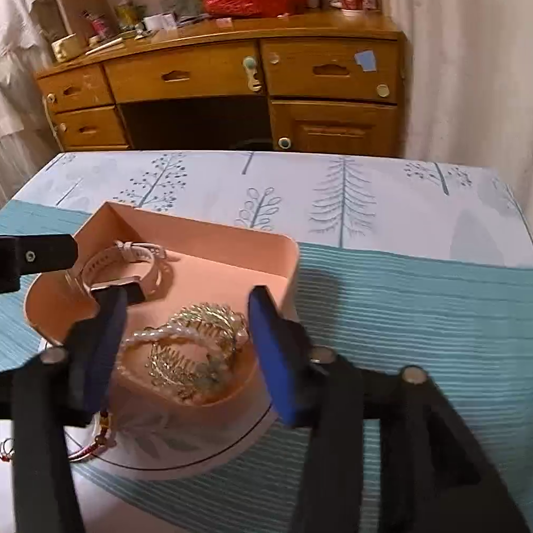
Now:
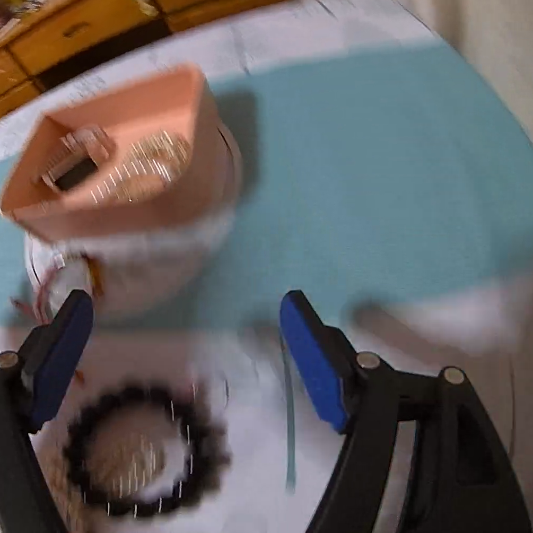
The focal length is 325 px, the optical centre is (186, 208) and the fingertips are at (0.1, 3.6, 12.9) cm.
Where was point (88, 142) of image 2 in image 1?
[145, 263]
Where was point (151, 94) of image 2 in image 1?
[233, 245]
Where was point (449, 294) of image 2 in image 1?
out of view
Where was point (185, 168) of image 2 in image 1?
[238, 380]
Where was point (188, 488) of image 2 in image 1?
out of view
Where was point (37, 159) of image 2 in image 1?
[84, 255]
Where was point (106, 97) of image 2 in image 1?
[181, 219]
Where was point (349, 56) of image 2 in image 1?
[450, 263]
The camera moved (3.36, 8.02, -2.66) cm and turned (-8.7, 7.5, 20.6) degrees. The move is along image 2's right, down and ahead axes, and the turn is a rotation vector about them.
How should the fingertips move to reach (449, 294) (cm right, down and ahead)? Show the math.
In image 1: out of view, so can't triangulate
Depth by eye ≈ 12.0 cm
Right of the camera ≈ 13.3 cm
Down from the camera ≈ 4.4 cm
From the fingertips = (right, down, depth) - fingertips = (13.3, 4.4, 12.0) - (0.1, 3.6, 12.9) = (13.2, 0.8, -0.9) cm
Is that point where the fingertips would close? no
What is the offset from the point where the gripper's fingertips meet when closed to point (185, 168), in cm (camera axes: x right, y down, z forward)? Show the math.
In image 1: (238, 380)
Lens distortion: too large to triangulate
Depth by eye ≈ 18.7 cm
Right of the camera = (x - centre x) × depth / focal length = (185 - 186) × 18.7 / 325 = -0.1 cm
Down from the camera = (y - centre y) × depth / focal length = (168 - 208) × 18.7 / 325 = -2.3 cm
From the fingertips = (right, down, depth) - fingertips = (-0.1, -2.3, 18.7) - (0.1, 3.6, 12.9) = (-0.2, -5.9, 5.8) cm
Is that point where the fingertips would close? no
